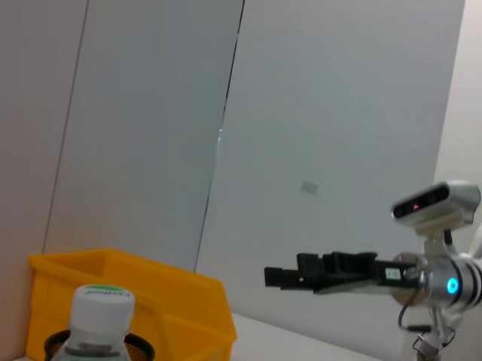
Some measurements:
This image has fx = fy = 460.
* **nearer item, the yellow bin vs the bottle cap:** the bottle cap
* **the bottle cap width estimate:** 3.0 cm
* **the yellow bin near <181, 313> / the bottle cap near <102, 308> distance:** 37.7 cm
